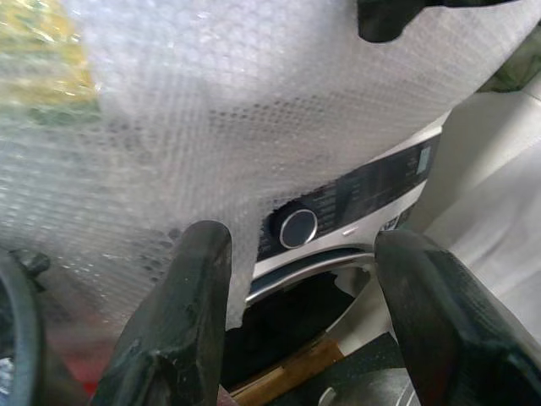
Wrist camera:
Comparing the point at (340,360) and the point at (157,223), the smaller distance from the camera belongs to the point at (157,223).
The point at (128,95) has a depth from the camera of one hundred forty-five millimetres.
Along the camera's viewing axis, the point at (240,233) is two hundred ninety-seven millimetres out.
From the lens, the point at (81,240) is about one hundred eighty millimetres away.
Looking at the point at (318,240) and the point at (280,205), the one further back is the point at (318,240).
